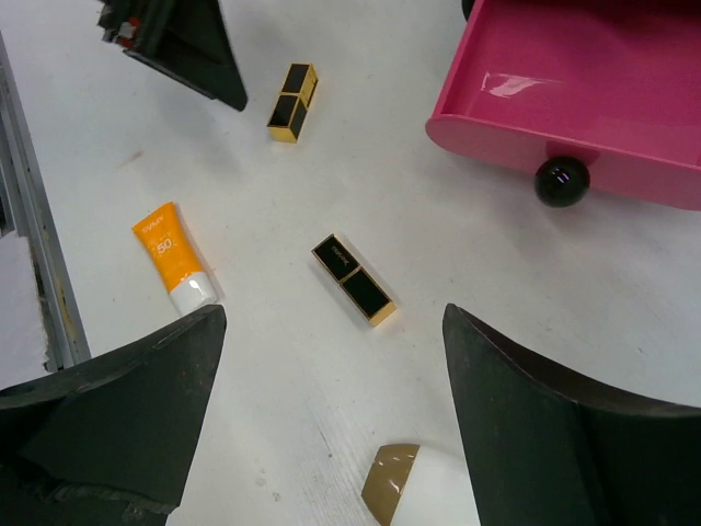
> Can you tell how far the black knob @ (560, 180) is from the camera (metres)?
0.244 metres.
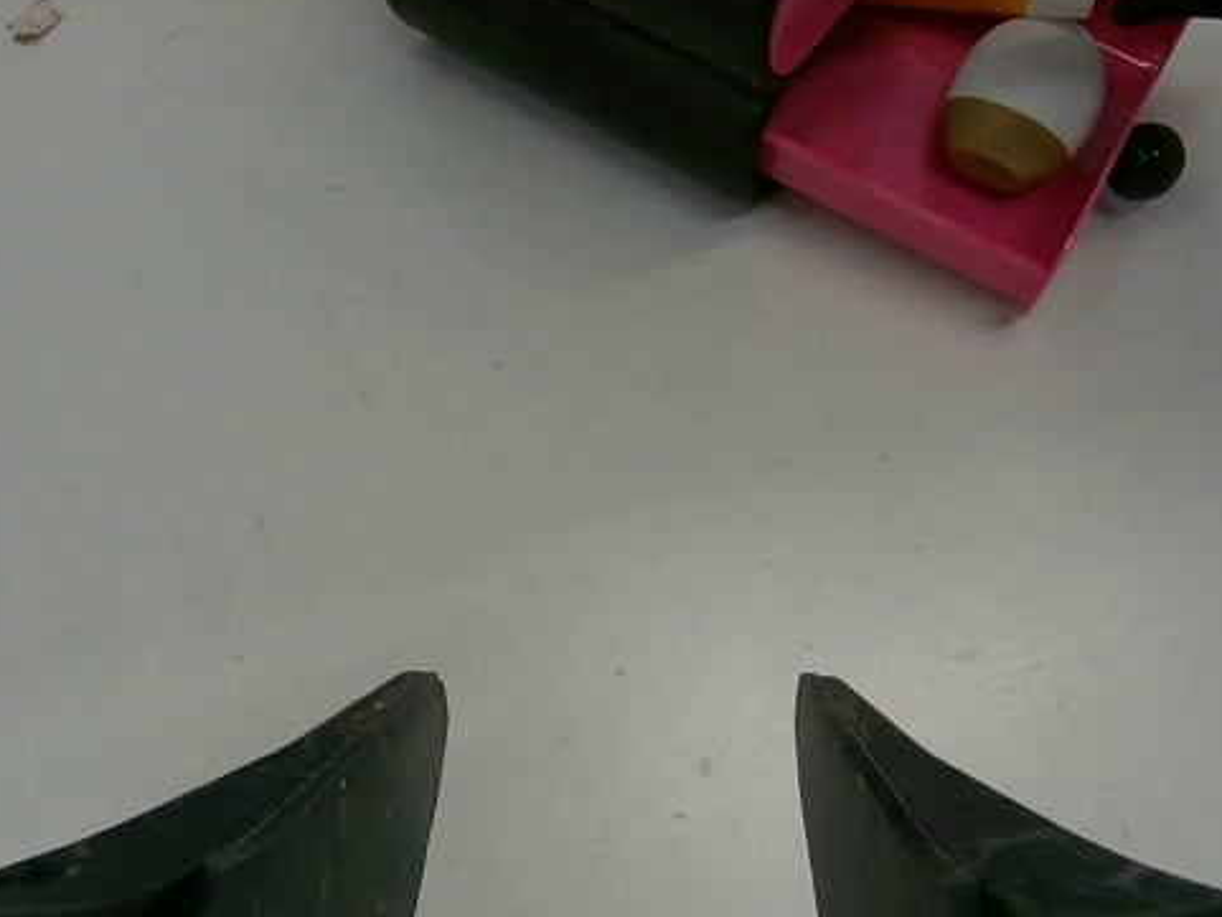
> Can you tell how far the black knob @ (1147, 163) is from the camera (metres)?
0.404 metres.
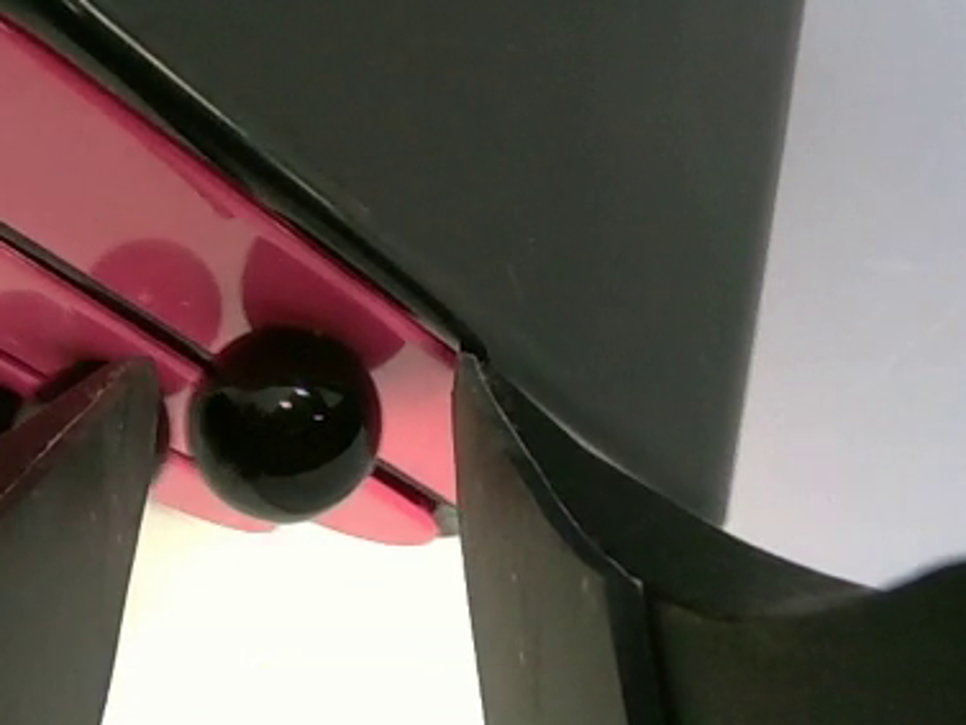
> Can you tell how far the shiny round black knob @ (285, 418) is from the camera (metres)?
0.144 metres.
